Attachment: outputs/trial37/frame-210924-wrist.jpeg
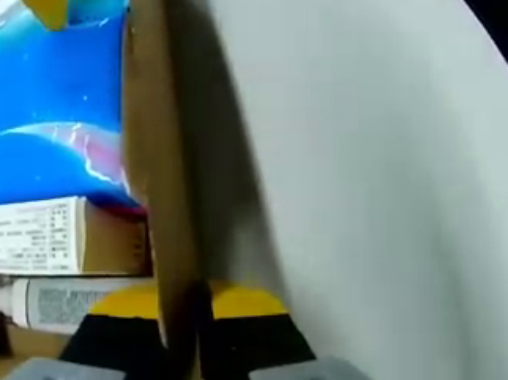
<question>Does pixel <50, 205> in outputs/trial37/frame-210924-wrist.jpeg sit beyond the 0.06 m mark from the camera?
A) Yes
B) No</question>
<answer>A) Yes</answer>
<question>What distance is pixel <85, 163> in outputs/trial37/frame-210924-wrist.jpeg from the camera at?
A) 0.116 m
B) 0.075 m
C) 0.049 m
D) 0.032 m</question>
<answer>A) 0.116 m</answer>
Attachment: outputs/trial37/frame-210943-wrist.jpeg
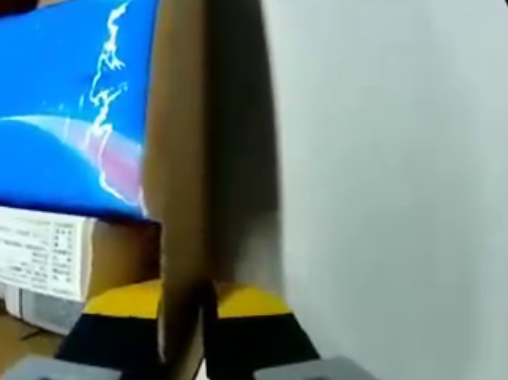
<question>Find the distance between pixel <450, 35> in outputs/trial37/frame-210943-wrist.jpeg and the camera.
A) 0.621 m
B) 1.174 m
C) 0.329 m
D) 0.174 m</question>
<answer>D) 0.174 m</answer>
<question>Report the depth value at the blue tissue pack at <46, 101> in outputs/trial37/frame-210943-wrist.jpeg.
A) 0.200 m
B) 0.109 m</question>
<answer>B) 0.109 m</answer>
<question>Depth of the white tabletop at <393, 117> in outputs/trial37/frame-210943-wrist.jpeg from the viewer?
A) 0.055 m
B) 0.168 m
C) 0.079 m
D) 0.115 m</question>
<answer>B) 0.168 m</answer>
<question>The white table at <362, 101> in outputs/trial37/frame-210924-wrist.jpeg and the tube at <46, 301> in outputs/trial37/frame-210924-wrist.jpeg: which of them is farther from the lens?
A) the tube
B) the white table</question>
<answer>B) the white table</answer>
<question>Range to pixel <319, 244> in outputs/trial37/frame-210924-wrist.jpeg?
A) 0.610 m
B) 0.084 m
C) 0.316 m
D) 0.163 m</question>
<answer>D) 0.163 m</answer>
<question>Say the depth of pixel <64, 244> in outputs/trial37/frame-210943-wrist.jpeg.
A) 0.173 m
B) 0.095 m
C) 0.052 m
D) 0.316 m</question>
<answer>B) 0.095 m</answer>
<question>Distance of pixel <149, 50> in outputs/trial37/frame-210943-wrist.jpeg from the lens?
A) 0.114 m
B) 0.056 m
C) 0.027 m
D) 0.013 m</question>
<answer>A) 0.114 m</answer>
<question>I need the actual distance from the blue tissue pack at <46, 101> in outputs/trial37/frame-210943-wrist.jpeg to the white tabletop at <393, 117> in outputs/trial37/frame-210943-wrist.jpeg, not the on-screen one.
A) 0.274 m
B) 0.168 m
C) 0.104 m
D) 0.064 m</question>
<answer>B) 0.168 m</answer>
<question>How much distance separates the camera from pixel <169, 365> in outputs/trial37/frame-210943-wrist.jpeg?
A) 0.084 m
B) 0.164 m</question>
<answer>A) 0.084 m</answer>
